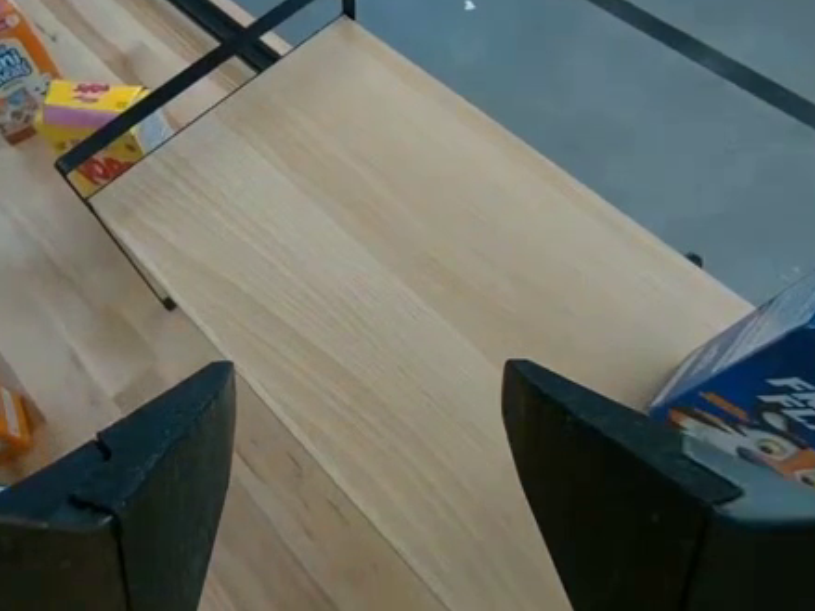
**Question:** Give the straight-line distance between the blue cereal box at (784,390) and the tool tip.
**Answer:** Approximately 14.1 cm.

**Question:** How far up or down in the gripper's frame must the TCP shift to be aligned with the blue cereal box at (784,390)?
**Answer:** Down by 3.5 cm.

